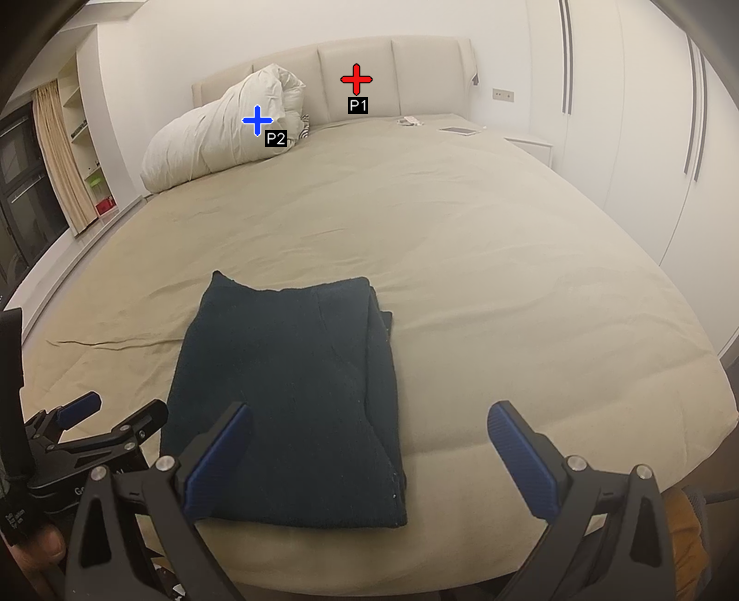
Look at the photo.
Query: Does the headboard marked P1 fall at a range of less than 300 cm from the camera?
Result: yes
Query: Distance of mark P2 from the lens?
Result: about 91.6 cm
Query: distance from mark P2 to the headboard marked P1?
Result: about 85.2 cm
